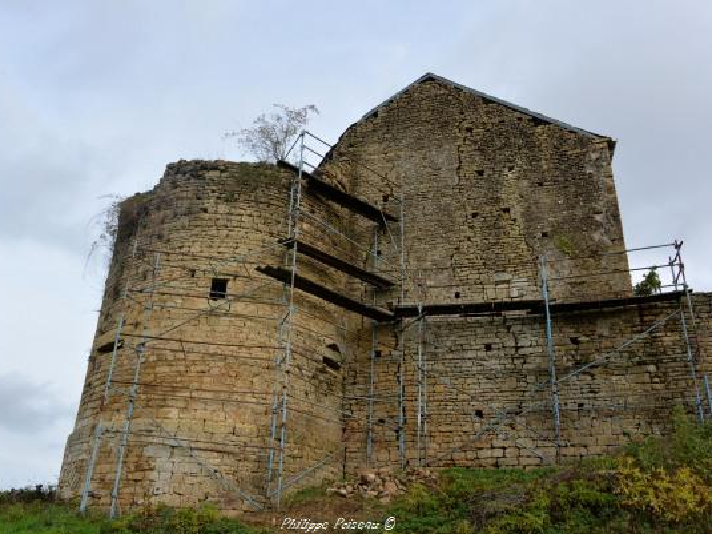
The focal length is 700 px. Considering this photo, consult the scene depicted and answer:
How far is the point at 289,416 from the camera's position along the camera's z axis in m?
10.2

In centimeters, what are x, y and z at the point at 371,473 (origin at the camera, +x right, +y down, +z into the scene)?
(22, 291, 985)

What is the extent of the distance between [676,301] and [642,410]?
1822 mm

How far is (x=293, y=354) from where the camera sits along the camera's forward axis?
10.7 m

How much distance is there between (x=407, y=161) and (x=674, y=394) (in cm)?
648

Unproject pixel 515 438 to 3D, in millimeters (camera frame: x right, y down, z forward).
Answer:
(2485, 2672, 10899)

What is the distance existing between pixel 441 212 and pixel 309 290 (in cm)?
351

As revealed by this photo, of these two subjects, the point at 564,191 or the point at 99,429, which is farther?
the point at 564,191

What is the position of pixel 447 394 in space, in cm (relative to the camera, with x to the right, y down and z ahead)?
(151, 210, 1150)

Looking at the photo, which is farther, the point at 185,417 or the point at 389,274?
the point at 389,274

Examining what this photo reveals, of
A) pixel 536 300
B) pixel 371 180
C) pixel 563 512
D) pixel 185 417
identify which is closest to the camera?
pixel 563 512

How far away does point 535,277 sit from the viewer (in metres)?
12.2

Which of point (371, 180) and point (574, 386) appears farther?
point (371, 180)

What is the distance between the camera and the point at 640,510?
7.66 meters

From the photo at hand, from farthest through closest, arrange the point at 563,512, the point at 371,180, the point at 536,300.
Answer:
the point at 371,180, the point at 536,300, the point at 563,512

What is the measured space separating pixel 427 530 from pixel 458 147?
807cm

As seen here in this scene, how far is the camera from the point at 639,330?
11129 mm

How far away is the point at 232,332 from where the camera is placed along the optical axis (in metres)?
10.4

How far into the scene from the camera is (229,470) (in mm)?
9442

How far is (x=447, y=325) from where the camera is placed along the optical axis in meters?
12.0

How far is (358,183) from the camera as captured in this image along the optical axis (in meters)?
14.1

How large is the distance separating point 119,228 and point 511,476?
7693 mm

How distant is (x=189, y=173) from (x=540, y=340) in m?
6.50
